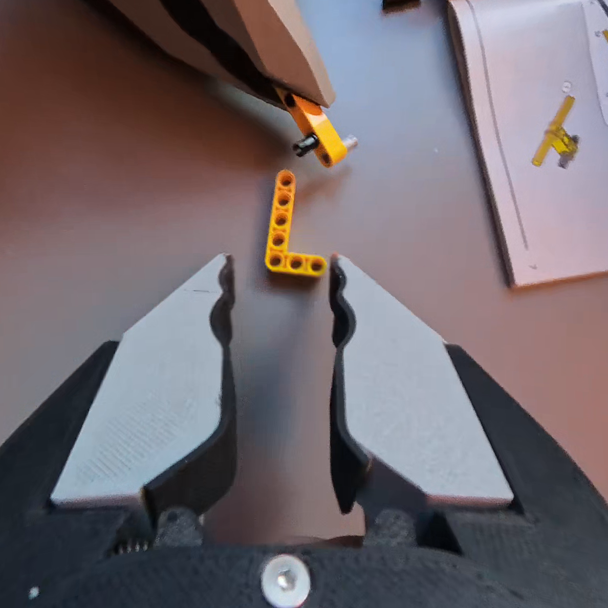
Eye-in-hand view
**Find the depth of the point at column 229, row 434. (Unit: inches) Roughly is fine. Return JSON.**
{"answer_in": 3}

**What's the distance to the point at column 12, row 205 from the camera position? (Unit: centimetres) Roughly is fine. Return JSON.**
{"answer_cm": 17}

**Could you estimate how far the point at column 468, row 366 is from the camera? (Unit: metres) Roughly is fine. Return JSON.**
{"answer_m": 0.09}

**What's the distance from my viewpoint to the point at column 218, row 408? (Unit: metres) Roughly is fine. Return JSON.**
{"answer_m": 0.08}

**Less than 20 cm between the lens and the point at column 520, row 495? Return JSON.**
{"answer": true}

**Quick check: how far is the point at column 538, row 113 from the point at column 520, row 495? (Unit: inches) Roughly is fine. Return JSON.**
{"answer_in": 6}

